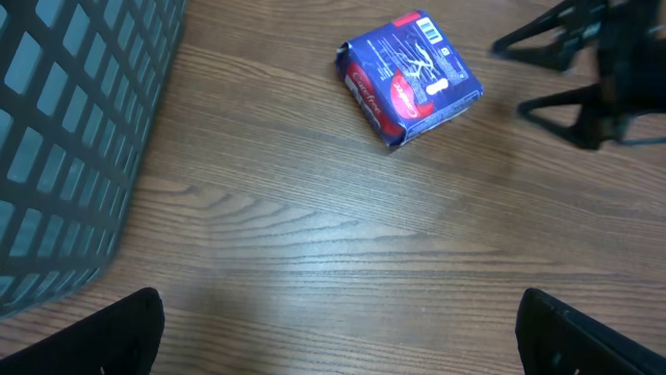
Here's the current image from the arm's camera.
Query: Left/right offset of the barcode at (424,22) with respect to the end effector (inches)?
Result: 4.0 inches right.
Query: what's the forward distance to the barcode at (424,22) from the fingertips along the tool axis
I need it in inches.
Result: About 14.1 inches.
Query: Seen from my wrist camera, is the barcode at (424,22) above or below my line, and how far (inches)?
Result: 2.9 inches up.
